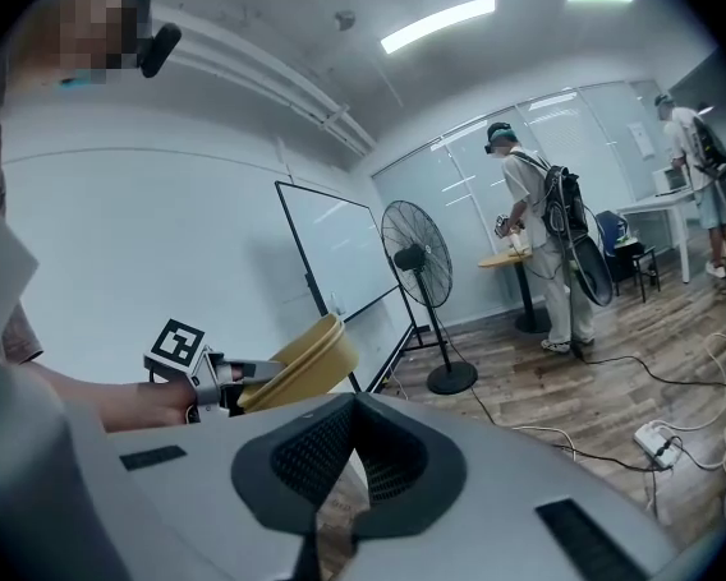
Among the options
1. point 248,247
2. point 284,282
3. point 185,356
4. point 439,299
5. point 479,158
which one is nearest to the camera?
point 185,356

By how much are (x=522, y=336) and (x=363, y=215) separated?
76.04 inches

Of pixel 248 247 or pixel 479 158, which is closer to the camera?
pixel 248 247

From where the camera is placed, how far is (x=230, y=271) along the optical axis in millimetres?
925

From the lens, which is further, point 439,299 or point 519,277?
point 519,277

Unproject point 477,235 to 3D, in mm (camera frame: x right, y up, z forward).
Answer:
(1418, 688, 2180)

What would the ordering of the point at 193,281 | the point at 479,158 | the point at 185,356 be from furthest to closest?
the point at 479,158
the point at 193,281
the point at 185,356

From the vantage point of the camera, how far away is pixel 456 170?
6.912 ft

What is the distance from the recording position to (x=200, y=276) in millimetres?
778

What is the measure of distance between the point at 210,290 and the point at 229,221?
18.02 inches

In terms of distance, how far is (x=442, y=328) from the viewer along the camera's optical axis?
8.346 ft

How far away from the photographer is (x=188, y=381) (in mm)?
165

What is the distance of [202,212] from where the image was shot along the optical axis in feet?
2.809

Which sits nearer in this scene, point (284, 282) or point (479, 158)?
point (284, 282)

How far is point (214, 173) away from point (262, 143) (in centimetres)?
78.6

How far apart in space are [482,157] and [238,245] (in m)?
2.755

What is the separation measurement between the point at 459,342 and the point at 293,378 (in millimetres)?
2176

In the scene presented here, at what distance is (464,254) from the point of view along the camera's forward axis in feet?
7.543

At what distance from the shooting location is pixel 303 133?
210.4cm

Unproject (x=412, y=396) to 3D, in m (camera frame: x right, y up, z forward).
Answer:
(0.405, -0.863, 1.435)

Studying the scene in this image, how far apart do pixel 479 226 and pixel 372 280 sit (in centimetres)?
164.6

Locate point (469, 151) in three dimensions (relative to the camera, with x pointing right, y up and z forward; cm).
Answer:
(133.7, 175.0, 197.4)

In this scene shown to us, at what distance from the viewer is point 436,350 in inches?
79.83
